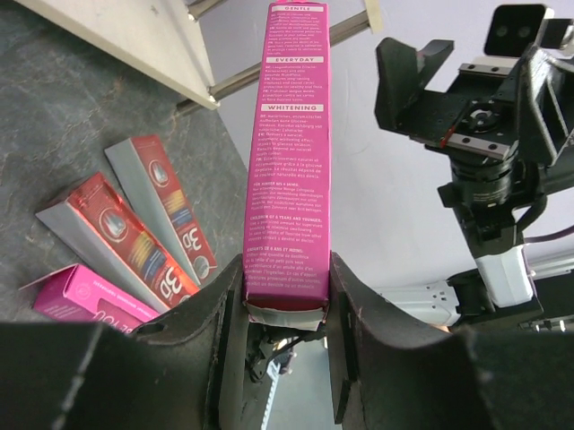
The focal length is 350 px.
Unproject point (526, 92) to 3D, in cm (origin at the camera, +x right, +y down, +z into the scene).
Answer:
(13.3, -7.0, 19.7)

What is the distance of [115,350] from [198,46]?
648 mm

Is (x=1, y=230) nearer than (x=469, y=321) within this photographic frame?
Yes

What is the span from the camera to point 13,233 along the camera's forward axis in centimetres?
29.3

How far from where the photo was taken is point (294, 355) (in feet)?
2.26

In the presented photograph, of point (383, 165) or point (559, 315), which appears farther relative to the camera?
point (559, 315)

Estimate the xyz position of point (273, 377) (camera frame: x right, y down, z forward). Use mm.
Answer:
(-32, 280, 607)

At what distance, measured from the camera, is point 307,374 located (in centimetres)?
73.8

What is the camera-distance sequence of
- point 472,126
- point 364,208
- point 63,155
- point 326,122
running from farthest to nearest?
1. point 364,208
2. point 63,155
3. point 472,126
4. point 326,122

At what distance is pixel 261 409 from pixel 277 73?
20.77 inches

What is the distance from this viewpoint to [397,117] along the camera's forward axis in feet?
0.95

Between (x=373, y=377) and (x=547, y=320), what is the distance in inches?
43.08

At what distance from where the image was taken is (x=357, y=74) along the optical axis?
70.6 centimetres

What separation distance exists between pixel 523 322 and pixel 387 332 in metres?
0.60

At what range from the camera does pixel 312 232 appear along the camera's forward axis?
0.13 meters

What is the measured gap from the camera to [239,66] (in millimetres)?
727

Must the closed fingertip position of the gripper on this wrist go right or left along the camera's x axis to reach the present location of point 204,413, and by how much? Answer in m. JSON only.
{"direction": "left", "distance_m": 0.017}

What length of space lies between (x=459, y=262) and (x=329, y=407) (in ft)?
1.54

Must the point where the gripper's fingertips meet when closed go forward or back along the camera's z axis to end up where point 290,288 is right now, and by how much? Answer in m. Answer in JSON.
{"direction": "back", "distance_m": 0.031}

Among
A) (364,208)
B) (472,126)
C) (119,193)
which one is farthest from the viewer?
(364,208)

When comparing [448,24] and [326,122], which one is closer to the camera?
[326,122]

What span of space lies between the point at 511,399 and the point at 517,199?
385mm

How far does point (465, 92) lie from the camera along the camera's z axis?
1.001 ft

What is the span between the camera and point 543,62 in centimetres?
19.1

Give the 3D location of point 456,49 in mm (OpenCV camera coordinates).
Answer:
(312, -318, 663)

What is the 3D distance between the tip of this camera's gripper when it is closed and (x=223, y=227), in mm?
480

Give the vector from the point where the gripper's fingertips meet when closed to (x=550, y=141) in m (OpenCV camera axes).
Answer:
(0.163, -0.066, 0.069)
